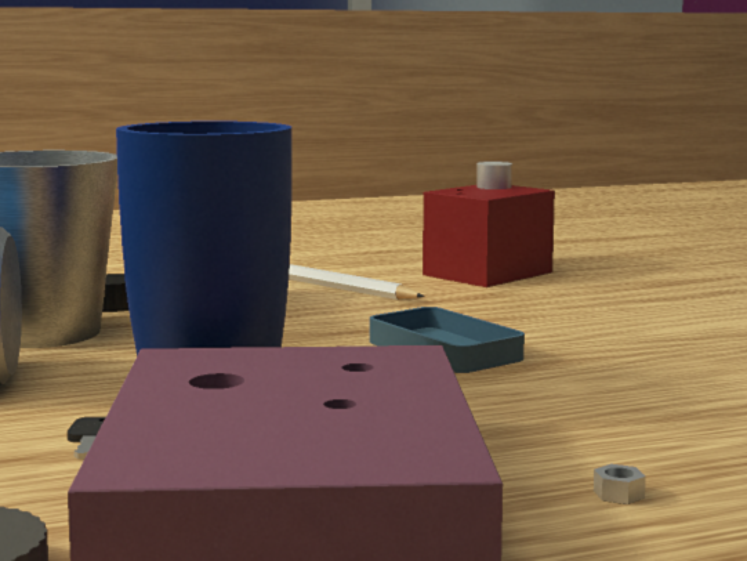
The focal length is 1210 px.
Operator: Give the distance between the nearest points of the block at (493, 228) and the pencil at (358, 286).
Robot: 61 mm
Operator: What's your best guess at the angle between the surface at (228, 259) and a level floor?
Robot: 87°
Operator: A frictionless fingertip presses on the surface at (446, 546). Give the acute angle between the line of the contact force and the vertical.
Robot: 90°
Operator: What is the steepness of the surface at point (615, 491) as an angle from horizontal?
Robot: 90°
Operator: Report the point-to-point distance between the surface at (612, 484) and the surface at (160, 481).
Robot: 164 mm
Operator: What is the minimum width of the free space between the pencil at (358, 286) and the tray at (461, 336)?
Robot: 63 mm
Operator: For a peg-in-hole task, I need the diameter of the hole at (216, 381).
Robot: 21 mm
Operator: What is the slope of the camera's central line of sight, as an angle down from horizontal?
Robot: 12°
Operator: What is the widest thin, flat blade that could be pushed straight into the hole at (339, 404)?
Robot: 12 mm
